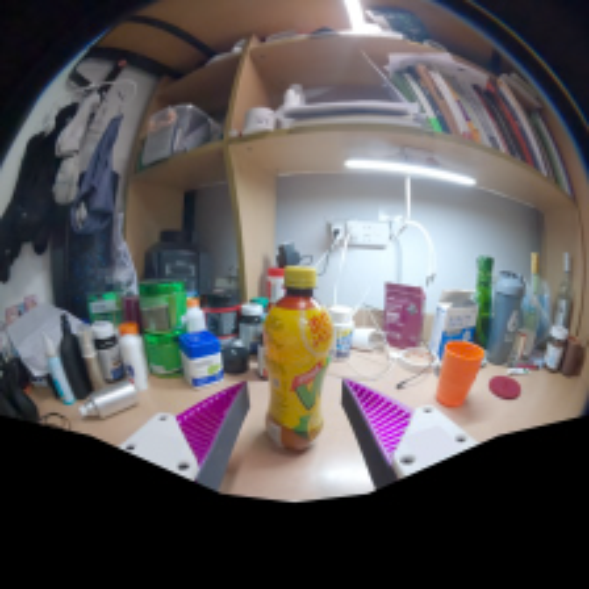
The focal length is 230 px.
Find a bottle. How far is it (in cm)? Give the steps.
Location: (298, 361)
Endpoints: (266, 358), (329, 358)
Apparent size = 329 - 266 = 63 px
Real size ~ 5.7 cm
Depth = focal length * real size / apparent size = 230 * 5.7 / 63 = 20.8 cm
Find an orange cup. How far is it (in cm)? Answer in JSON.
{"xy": [461, 372], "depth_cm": 26.1}
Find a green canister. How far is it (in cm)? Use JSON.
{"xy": [164, 322], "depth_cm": 35.0}
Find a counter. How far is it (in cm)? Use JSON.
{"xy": [303, 474], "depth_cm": 18.6}
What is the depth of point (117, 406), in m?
0.220
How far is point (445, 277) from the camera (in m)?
0.650
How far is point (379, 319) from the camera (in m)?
0.580
